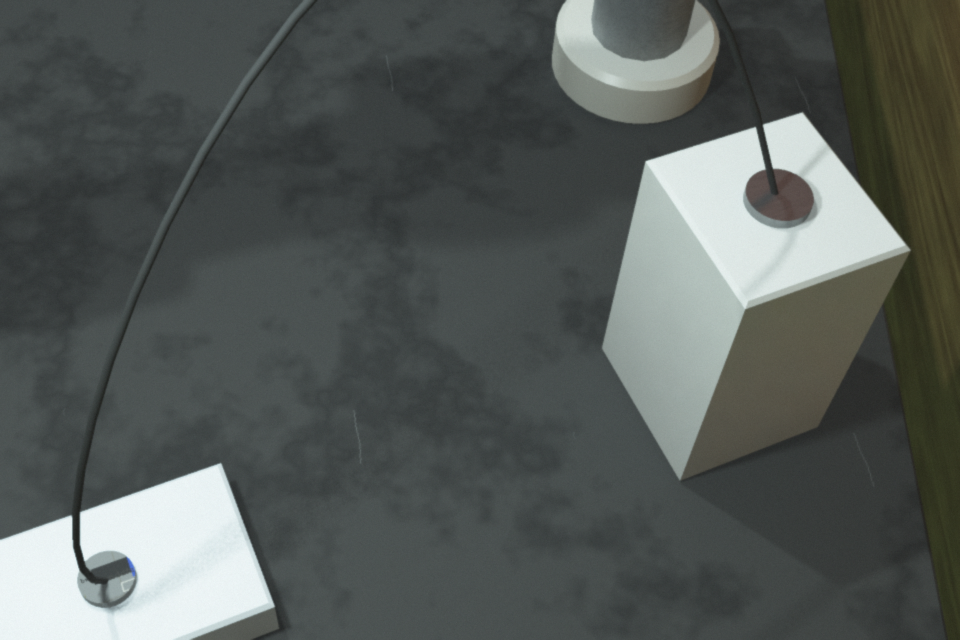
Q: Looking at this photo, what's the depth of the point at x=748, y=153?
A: About 56.4 cm.
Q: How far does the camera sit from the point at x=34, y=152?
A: About 73.9 cm.
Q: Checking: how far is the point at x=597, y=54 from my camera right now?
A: About 75.9 cm.
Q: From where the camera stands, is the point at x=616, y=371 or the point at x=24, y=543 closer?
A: The point at x=24, y=543.
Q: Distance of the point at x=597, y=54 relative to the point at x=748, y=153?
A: About 21.8 cm.
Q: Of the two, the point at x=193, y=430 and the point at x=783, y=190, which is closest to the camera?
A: The point at x=783, y=190.
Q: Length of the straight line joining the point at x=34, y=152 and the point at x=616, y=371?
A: About 35.4 cm.
